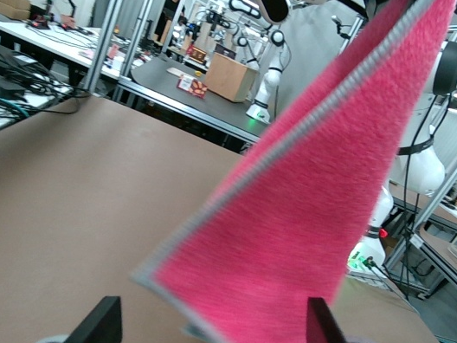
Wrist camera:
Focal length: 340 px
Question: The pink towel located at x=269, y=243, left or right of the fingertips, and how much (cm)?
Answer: Right: 2.6 centimetres.

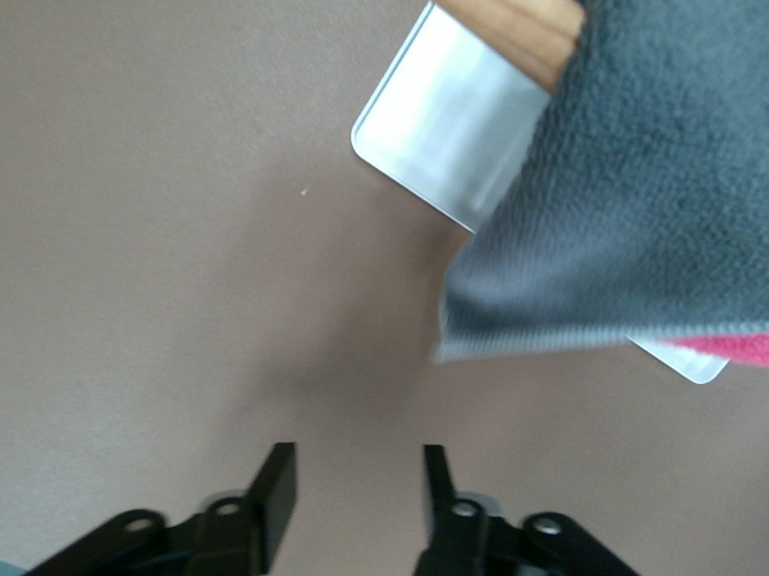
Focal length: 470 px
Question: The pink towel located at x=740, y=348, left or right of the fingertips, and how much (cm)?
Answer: Right: 11.4 centimetres.

